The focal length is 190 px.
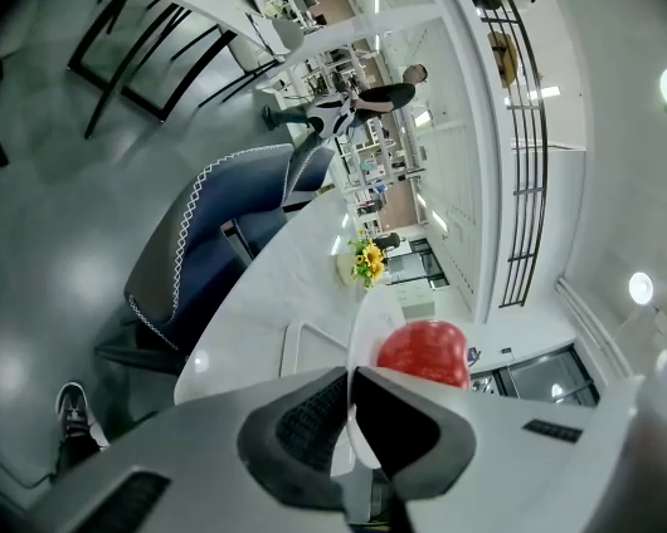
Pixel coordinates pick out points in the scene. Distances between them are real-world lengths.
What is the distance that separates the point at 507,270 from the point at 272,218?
397.1 cm

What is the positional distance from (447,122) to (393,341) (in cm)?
382.8

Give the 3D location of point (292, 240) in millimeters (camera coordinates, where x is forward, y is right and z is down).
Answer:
(458, -99, -63)

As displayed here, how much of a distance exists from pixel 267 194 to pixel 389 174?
239.6 cm

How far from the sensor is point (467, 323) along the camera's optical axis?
341.7 cm

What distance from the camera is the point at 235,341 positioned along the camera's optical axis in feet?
0.810

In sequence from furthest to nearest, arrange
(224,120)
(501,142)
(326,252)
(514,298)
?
1. (514,298)
2. (501,142)
3. (224,120)
4. (326,252)

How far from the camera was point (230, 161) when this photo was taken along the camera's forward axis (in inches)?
7.96

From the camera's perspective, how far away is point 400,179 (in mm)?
2311

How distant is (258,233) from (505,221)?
10.287 ft

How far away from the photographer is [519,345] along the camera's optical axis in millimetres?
2513

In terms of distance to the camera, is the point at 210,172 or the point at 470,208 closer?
the point at 210,172

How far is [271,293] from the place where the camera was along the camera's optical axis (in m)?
0.346

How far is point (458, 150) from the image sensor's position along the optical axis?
2.692 metres

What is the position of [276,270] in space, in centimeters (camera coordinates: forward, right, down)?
(37.5, -11.4, 0.8)

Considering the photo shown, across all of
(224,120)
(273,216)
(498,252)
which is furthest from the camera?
(498,252)

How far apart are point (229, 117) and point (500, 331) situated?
523.6 centimetres

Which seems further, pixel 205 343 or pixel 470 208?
pixel 470 208

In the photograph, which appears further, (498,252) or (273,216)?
(498,252)

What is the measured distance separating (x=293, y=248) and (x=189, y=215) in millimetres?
274

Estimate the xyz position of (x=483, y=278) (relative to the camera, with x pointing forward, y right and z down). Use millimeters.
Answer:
(2785, 2646, 186)

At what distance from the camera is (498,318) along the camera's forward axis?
311.8 centimetres

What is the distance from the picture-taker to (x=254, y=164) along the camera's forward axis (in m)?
0.252
